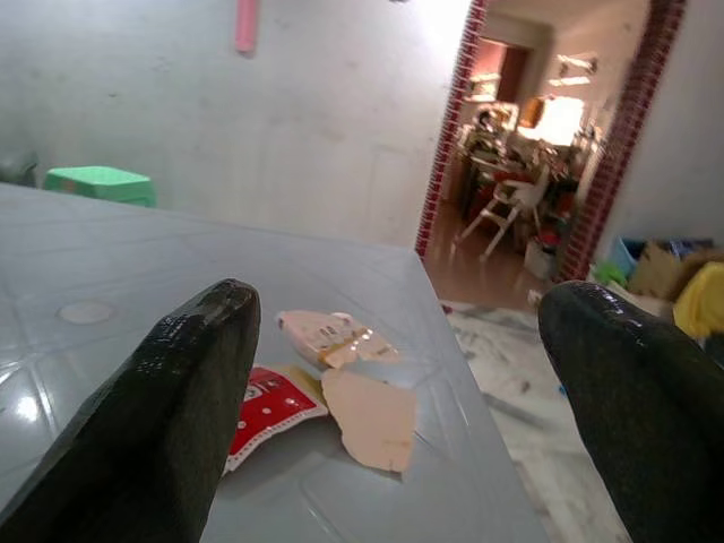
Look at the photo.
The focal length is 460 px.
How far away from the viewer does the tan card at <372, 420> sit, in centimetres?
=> approximately 33.9 centimetres
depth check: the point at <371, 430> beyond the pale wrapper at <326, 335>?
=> no
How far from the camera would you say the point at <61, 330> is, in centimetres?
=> approximately 39.8 centimetres
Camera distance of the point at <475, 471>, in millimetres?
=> approximately 325 millimetres
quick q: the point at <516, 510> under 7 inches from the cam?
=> no
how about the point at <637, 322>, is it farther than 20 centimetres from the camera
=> no
